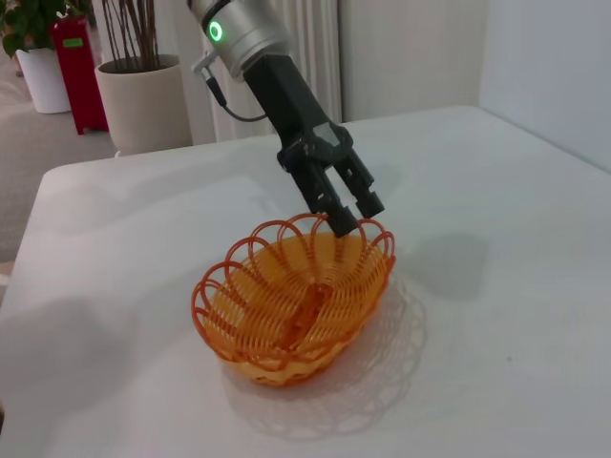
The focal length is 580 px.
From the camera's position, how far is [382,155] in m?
0.702

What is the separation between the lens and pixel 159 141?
2203mm

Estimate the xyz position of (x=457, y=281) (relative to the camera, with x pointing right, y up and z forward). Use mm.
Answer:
(114, -40, 452)

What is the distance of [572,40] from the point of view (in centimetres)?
62.6

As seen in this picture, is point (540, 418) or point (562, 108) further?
point (562, 108)

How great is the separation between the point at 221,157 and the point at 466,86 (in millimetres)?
568

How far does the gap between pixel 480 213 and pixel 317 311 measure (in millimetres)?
217

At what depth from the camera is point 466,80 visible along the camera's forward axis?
1.087 metres

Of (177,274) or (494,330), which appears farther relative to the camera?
(177,274)

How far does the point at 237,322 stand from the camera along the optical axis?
40.8cm

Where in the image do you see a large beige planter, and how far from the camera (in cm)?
(143, 100), 211.9 cm

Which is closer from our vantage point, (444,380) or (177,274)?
(444,380)

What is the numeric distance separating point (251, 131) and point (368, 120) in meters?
1.164

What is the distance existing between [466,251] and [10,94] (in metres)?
4.121

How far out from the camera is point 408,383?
359mm

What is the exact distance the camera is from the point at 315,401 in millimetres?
351

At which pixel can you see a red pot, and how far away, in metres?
(71,67), 3.069 metres

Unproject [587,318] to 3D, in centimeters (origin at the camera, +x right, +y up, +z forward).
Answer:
(19.0, -6.1, 40.2)

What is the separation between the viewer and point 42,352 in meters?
0.411
